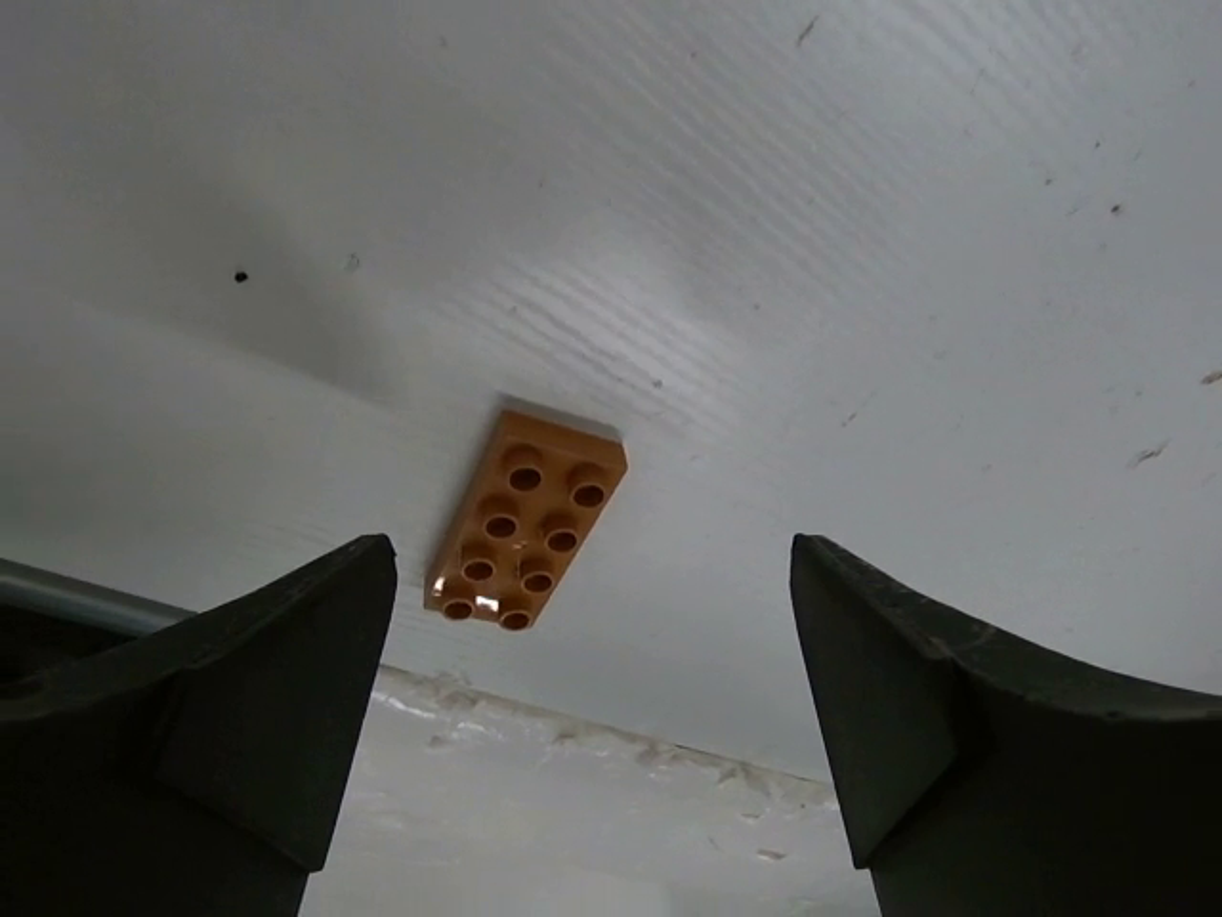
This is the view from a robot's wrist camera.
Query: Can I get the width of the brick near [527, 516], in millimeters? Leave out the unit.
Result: 32
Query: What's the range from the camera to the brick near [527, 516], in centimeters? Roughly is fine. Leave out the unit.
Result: 18
